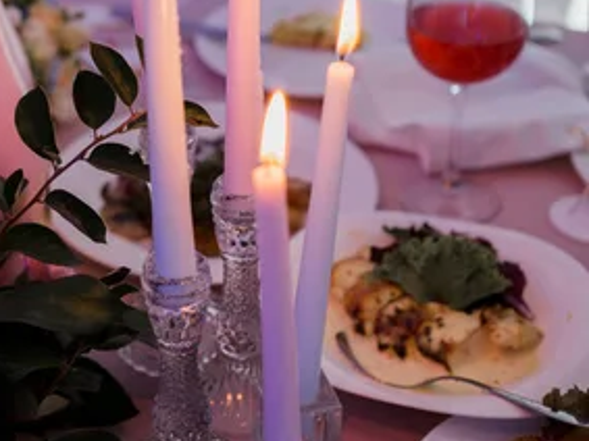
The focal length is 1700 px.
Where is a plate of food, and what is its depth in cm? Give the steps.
Position in the image: (207, 165)
Opposite edges: (53, 219), (369, 161)
Apparent size = √((369 − 53)² + (219 − 161)²) = 321 px
Actual size ≈ 23.9 cm
Depth = focal length × actual size ÷ apparent size = 1700 × 23.9 ÷ 321 = 126.6 cm
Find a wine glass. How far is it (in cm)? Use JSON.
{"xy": [467, 34], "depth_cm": 126.4}
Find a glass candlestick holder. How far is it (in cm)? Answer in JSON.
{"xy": [180, 419], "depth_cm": 95.5}
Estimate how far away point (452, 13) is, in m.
1.275
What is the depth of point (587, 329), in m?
1.086
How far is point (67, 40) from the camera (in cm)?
137.9
